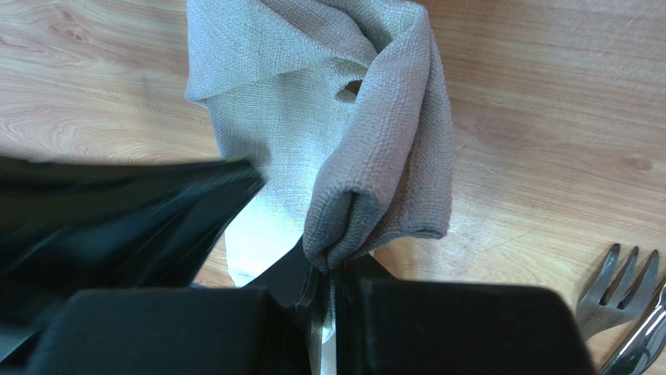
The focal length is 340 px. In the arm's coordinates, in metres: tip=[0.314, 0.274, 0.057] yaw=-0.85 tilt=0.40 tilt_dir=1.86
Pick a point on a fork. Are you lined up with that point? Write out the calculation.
Fork: at (614, 301)
Where the gripper would land: (355, 171)
Gap right in the image ≈ 0.135 m
Gap up in the image ≈ -0.037 m
Image right, in the arm's axes = (cos(yaw), sin(yaw)) = (cos(-0.85), sin(-0.85)) = (0.660, -0.751)
Image up, in the arm's axes = (-sin(yaw), cos(yaw)) = (0.751, 0.660)
Move = gap right × image right + gap up × image up = 0.135 × (0.660, -0.751) + (-0.037) × (0.751, 0.660) = (0.061, -0.126) m
Target = tip + move = (0.314, 0.274) + (0.061, -0.126) = (0.375, 0.148) m
Length of the move = √(0.061² + (-0.126)²) = 0.140 m
Lined up (within 0.02 m)? 0.140 ≥ 0.02, so no
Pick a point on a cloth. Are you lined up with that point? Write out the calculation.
Cloth: at (315, 82)
Where the gripper would land: (355, 171)
Gap right in the image ≈ -0.017 m
Gap up in the image ≈ 0.051 m
Image right, in the arm's axes = (cos(yaw), sin(yaw)) = (cos(-0.85), sin(-0.85)) = (0.660, -0.751)
Image up, in the arm's axes = (-sin(yaw), cos(yaw)) = (0.751, 0.660)
Move = gap right × image right + gap up × image up = -0.017 × (0.660, -0.751) + 0.051 × (0.751, 0.660) = (0.027, 0.046) m
Target = tip + move = (0.314, 0.274) + (0.027, 0.046) = (0.341, 0.320) m
Length of the move = √(0.027² + 0.046²) = 0.053 m
Lined up (within 0.02 m)? 0.053 ≥ 0.02, so no
